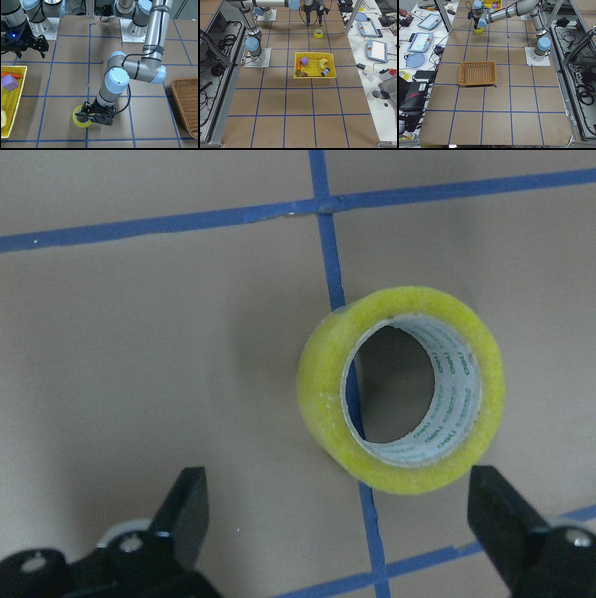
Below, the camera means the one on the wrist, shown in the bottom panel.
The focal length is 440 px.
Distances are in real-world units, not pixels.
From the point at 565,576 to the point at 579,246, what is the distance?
11.19 inches

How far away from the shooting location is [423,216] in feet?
0.908

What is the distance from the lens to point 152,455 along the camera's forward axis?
25.5 centimetres

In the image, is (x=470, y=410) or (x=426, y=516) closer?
(x=470, y=410)

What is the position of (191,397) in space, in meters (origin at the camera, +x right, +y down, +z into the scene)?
(-0.067, 0.014, 0.256)

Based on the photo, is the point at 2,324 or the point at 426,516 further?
the point at 426,516

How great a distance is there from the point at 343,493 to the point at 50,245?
0.731 ft

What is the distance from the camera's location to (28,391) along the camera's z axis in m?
0.240

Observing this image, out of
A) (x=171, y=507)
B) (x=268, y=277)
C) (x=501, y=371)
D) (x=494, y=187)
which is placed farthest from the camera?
(x=494, y=187)

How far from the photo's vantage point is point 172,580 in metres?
0.081

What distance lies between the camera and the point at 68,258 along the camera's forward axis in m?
0.240

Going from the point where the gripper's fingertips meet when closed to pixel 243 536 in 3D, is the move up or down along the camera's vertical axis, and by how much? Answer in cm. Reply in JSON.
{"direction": "down", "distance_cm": 6.2}

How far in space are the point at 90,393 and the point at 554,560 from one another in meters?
0.234

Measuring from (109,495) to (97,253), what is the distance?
13.7cm

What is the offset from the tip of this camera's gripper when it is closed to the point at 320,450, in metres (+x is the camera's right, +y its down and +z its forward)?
(-0.002, 0.010, 0.114)

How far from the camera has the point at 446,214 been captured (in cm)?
27.9

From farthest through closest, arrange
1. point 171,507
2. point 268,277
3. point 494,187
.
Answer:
point 494,187
point 268,277
point 171,507

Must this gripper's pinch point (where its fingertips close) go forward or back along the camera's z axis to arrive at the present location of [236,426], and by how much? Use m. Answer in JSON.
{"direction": "forward", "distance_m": 0.103}

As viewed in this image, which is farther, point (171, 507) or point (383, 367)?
point (383, 367)

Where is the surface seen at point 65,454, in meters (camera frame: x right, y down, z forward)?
(-0.136, 0.046, 0.246)

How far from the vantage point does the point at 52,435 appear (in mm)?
244

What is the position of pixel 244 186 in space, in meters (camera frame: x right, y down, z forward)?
(-0.036, -0.108, 0.253)

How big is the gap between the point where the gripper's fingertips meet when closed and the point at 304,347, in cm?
11.7

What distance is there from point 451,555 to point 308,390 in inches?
6.44

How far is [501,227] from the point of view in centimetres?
28.7

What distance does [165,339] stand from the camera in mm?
252
